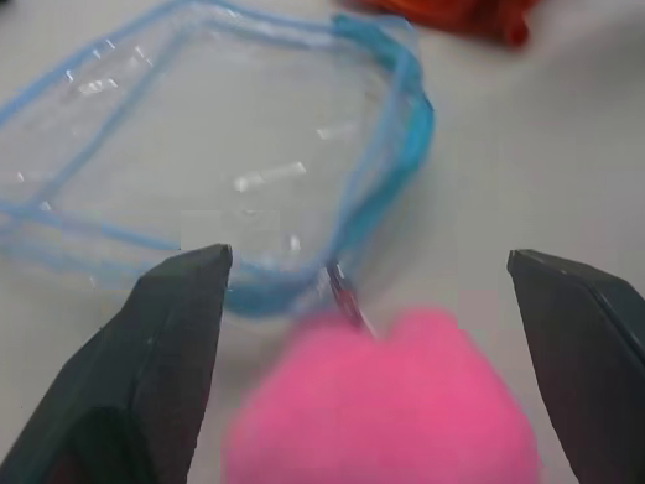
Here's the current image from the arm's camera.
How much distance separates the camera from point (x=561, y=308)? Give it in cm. 7.9 centimeters.
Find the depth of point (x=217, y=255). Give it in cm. 9.5 centimeters.
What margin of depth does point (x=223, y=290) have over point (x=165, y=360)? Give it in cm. 3.4 centimeters.
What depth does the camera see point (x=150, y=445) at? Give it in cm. 6.1 centimeters.
